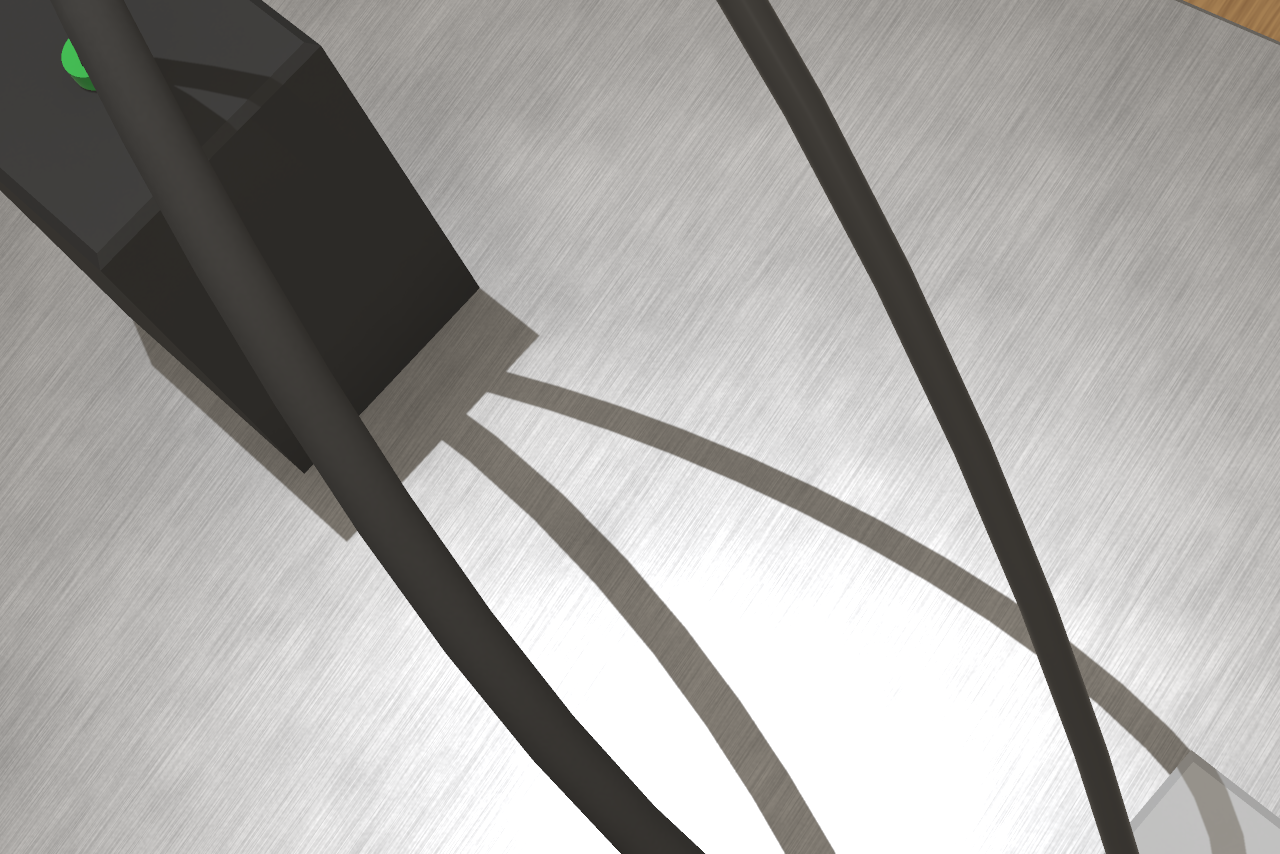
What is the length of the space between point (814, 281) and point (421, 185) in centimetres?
10.6

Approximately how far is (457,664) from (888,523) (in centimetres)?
23.5

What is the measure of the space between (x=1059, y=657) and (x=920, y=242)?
0.20 meters

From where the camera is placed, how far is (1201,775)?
412mm

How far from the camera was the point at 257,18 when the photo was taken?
433mm

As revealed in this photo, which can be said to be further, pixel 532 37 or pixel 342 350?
pixel 532 37

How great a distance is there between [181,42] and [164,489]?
13.5cm

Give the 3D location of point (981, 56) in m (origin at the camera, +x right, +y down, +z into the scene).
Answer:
(0.083, -0.090, 0.525)

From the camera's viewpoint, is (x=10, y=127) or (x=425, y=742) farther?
(x=425, y=742)

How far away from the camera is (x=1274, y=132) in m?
0.50

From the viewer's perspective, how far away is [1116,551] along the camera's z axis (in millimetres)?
471

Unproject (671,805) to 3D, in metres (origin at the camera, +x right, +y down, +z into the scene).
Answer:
(0.007, 0.083, 0.471)

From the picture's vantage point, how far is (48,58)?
44.1cm

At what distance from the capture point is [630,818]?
28.1 cm

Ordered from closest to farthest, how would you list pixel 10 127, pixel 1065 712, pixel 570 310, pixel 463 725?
pixel 1065 712, pixel 10 127, pixel 463 725, pixel 570 310

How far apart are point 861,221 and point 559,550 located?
0.796 ft

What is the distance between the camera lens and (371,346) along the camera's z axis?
1.669ft

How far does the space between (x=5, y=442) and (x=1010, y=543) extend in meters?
0.32

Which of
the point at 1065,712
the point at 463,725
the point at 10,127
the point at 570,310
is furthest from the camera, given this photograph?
the point at 570,310

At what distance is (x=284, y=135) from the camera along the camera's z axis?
0.44 meters

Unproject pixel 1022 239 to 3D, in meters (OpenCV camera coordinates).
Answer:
(0.089, -0.044, 0.504)

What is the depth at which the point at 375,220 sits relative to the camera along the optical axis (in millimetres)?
479

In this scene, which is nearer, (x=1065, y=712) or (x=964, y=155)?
(x=1065, y=712)
